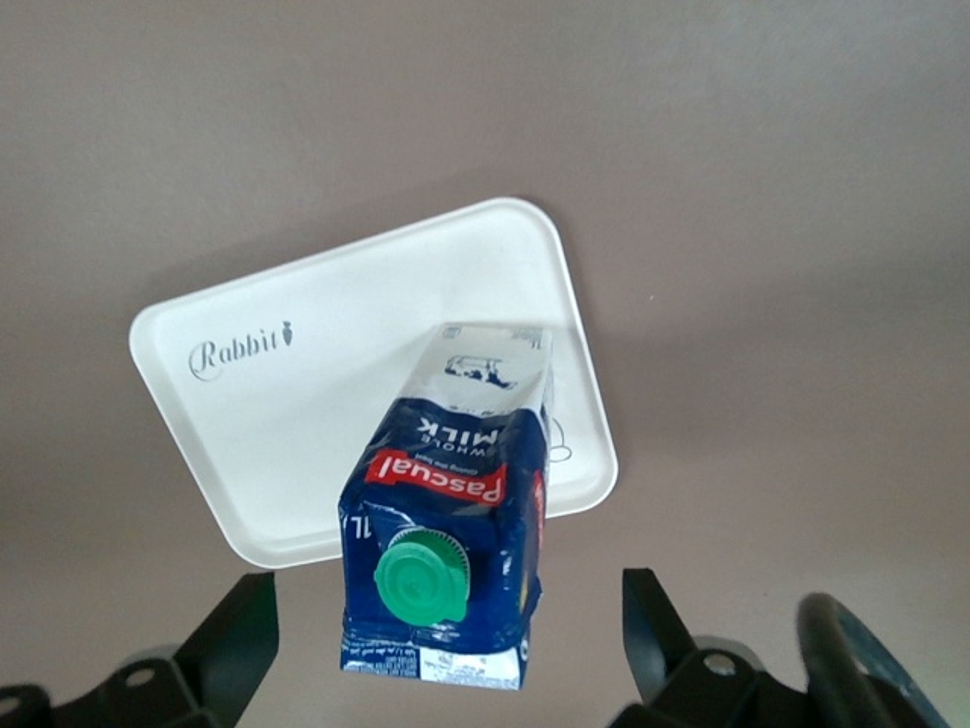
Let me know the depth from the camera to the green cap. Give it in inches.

7.8 inches.

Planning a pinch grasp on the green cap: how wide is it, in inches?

1.3 inches.

